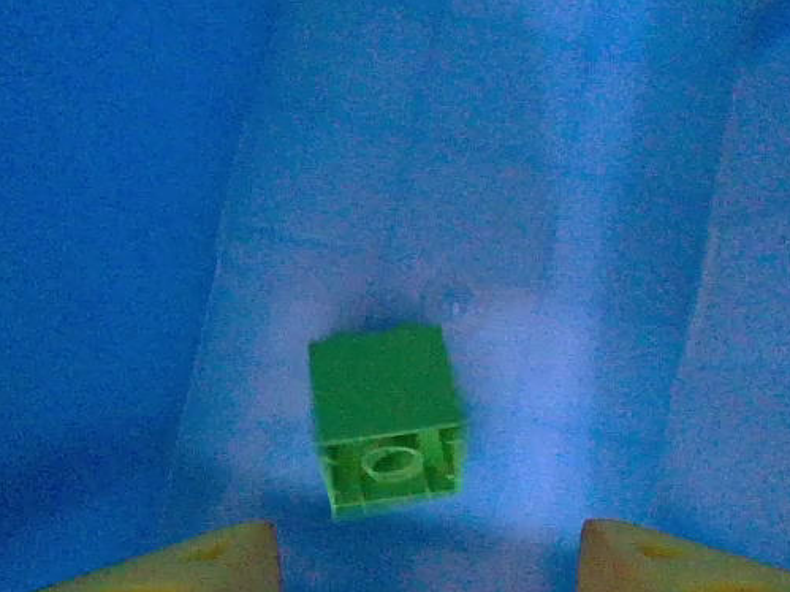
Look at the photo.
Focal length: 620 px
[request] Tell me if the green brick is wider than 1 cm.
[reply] Yes.
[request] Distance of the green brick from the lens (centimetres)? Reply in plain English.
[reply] The depth is 12.8 cm.
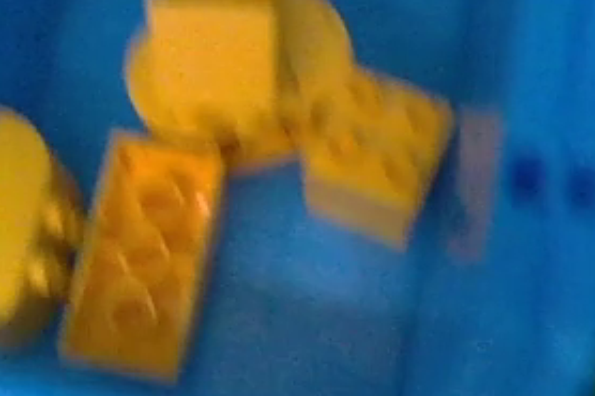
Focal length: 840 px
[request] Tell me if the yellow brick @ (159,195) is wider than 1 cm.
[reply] Yes.
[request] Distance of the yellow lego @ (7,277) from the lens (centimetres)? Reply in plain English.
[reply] The depth is 21.7 cm.
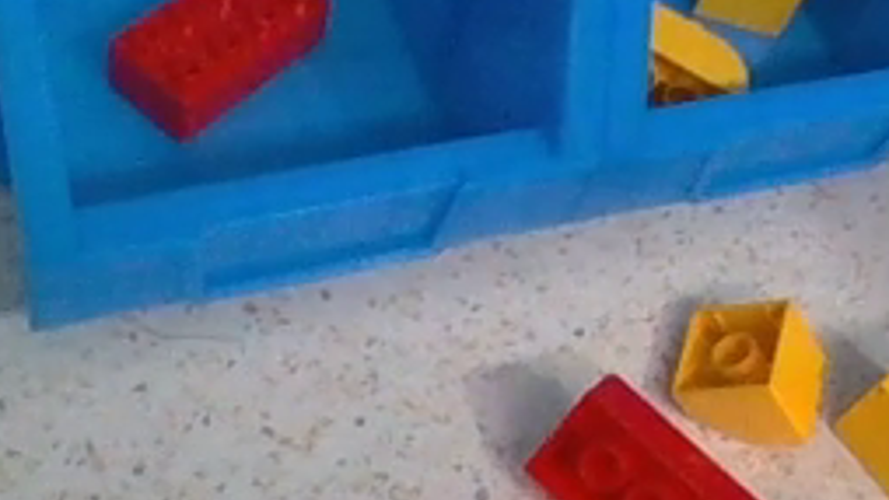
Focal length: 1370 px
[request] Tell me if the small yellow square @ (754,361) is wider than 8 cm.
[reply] No.
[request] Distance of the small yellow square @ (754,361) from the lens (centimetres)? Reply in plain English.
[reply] The depth is 38.7 cm.
